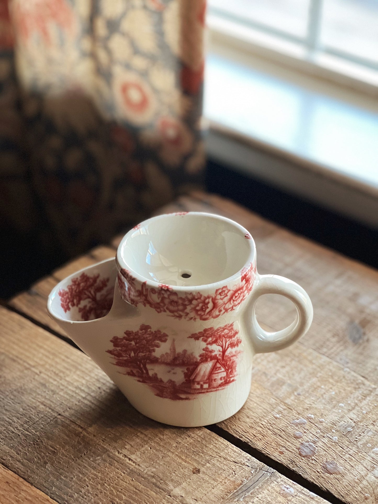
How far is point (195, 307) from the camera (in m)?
0.462
